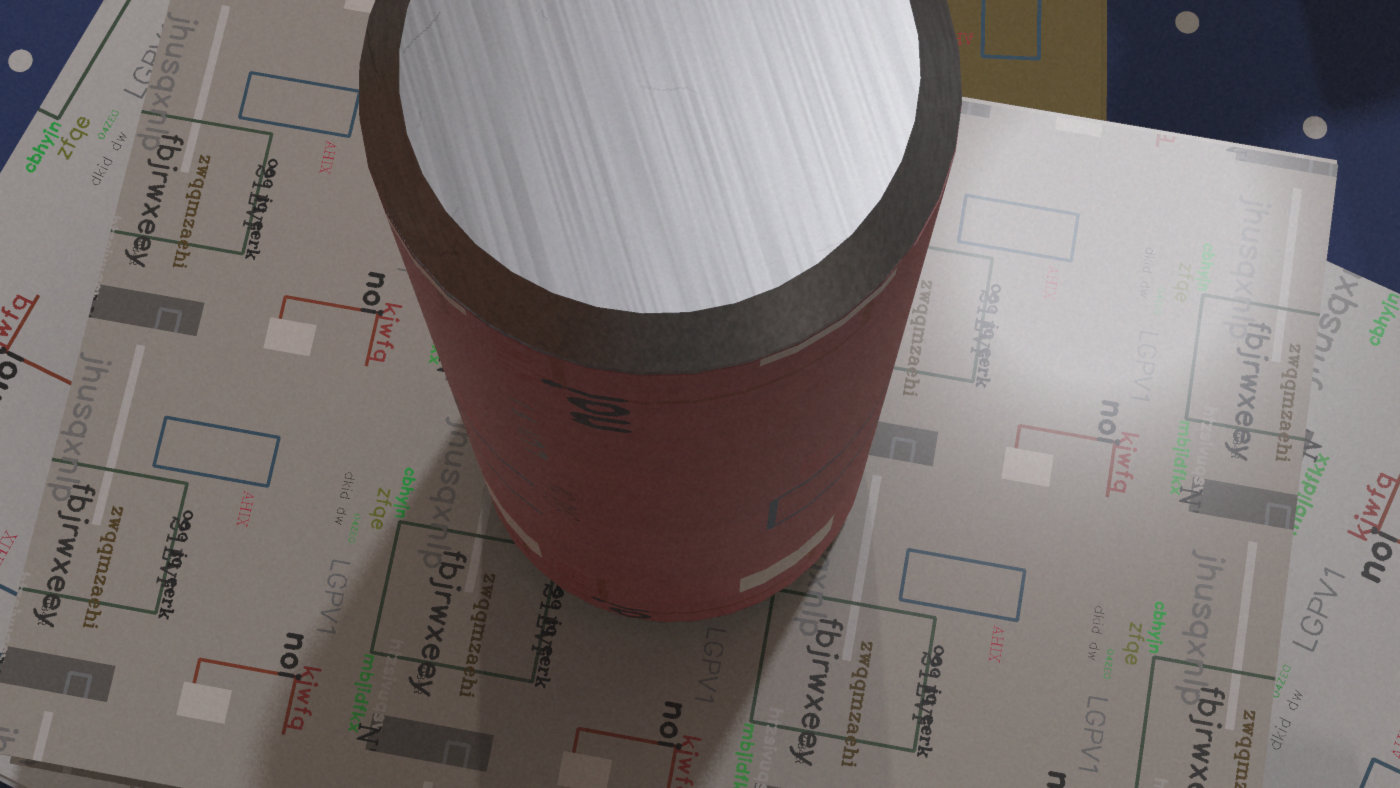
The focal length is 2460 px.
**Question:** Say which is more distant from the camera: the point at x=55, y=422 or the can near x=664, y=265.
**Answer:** the point at x=55, y=422

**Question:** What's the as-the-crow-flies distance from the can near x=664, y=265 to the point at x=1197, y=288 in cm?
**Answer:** about 15.8 centimeters

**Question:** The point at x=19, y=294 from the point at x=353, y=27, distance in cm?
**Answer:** about 8.2 centimeters

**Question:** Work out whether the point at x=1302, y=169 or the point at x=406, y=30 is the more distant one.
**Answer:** the point at x=1302, y=169

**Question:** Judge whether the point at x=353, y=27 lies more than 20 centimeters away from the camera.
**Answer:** yes

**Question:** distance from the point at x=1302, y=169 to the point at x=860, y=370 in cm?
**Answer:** about 13.7 centimeters

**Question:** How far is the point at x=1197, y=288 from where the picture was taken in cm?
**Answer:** about 34.7 centimeters

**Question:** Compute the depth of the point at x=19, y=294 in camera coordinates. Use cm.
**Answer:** about 39.9 centimeters

